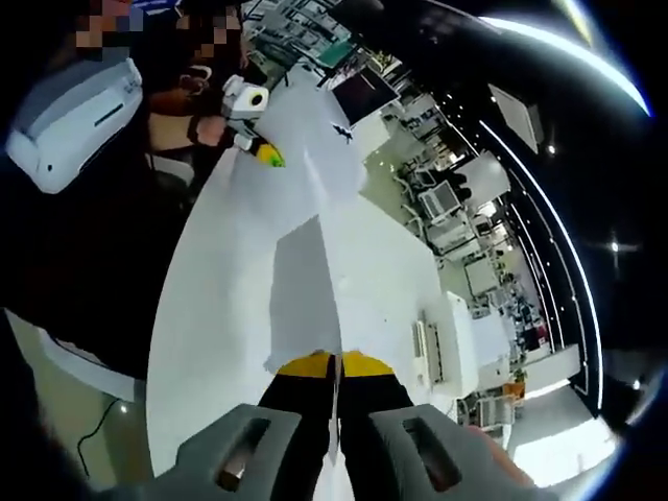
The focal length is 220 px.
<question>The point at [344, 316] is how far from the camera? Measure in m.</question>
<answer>0.545</answer>
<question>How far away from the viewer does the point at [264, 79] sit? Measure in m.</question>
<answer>1.220</answer>
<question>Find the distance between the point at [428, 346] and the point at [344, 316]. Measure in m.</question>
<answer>0.441</answer>
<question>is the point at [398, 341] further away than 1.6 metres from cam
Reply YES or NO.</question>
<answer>NO</answer>
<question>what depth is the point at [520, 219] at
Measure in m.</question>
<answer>4.238</answer>
